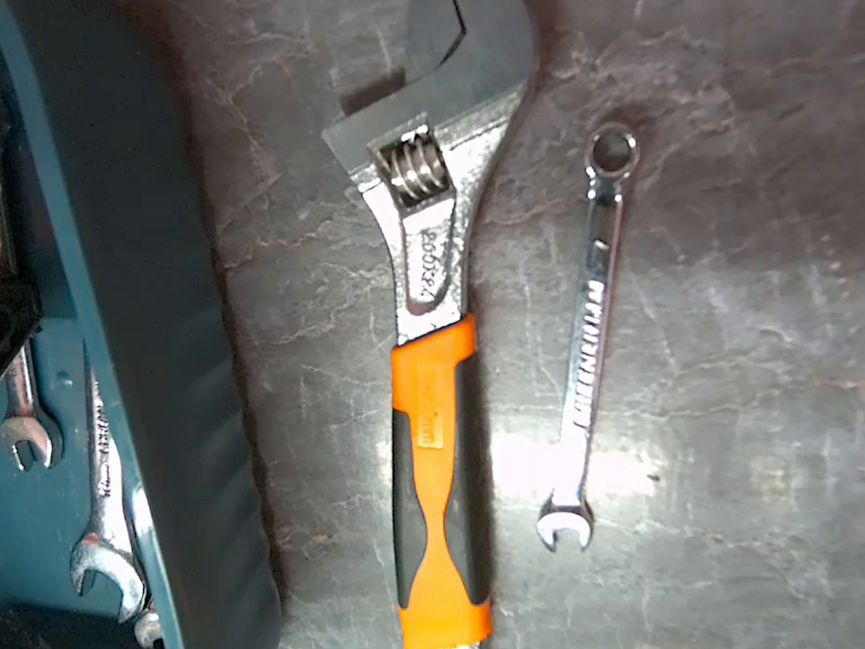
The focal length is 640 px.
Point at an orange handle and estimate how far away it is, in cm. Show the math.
Position in the image: (437, 446)
Endpoints: (432, 333), (447, 648)
Apparent size = √((447 - 432)² + (648 - 333)²) = 315 px
Real size ≈ 9.2 cm
Depth = focal length · real size / apparent size = 640 · 9.2 / 315 = 18.7 cm
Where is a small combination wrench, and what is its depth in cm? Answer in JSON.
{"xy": [102, 553], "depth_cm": 23.7}
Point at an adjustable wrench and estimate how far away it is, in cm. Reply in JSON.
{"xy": [418, 146], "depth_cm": 15.8}
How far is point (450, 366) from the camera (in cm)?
17.0
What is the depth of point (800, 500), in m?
0.17
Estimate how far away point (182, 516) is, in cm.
15.3
